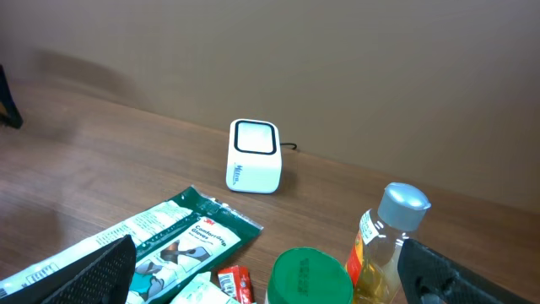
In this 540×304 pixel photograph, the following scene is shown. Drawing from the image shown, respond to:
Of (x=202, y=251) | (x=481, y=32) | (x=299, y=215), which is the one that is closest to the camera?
(x=202, y=251)

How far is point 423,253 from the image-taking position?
8.1 centimetres

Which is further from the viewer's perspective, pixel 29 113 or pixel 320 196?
pixel 29 113

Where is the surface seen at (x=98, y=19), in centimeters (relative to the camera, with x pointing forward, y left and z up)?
(66.9, 41.7, 32.5)

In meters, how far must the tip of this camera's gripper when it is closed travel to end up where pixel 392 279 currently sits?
0.17

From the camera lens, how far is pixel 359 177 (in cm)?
56.9

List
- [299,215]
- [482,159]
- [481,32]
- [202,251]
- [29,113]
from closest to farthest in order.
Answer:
1. [202,251]
2. [299,215]
3. [481,32]
4. [482,159]
5. [29,113]

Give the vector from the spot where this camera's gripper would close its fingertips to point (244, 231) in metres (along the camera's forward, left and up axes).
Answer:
(0.267, 0.030, -0.071)

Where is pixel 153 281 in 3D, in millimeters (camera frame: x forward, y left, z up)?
(256, 108, -123)

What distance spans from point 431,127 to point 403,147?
0.210 feet

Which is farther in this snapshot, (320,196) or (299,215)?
(320,196)

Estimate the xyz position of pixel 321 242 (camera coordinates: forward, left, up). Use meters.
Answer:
(0.376, -0.074, -0.126)

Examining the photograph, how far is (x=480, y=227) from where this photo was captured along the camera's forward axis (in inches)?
18.47

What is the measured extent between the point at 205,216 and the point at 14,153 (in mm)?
356

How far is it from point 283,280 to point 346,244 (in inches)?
7.73

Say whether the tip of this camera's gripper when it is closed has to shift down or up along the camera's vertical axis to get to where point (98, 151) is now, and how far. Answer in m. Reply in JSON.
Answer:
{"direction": "up", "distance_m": 0.035}

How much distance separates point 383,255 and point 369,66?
42.0cm

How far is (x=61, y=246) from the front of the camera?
1.000ft

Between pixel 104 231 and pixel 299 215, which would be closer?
pixel 104 231

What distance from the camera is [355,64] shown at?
0.54 metres

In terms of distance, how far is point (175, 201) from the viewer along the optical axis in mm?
399

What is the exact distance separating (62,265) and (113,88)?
1.942ft

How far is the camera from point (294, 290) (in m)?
0.20

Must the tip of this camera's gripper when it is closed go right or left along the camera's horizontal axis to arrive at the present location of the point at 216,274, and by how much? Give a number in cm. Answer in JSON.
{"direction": "left", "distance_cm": 5.7}

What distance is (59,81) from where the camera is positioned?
78.3cm

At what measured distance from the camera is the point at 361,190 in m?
0.52

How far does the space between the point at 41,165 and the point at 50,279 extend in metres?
0.48
